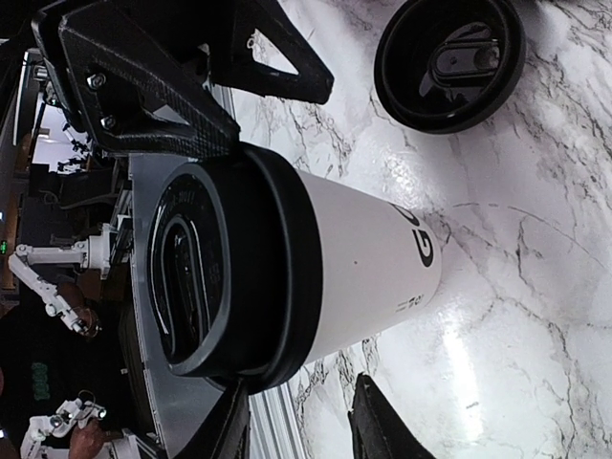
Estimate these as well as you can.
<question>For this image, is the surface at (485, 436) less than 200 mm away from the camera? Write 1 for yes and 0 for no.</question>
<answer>1</answer>
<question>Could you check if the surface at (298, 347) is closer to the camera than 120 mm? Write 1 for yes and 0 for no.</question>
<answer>1</answer>
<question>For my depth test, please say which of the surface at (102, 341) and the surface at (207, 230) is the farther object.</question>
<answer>surface at (102, 341)</answer>
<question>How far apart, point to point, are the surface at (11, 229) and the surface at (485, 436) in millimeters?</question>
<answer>3852</answer>
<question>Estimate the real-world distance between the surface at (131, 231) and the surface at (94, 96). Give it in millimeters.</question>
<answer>714</answer>
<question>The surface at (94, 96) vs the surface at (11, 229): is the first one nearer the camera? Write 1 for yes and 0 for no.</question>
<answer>1</answer>
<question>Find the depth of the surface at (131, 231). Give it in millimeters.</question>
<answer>735</answer>
